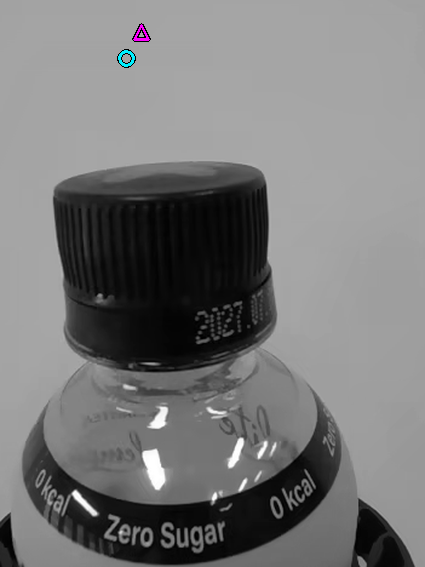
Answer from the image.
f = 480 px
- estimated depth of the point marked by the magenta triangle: 26.7 cm
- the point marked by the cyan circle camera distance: 26.4 cm
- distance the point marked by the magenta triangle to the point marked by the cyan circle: 1.7 cm
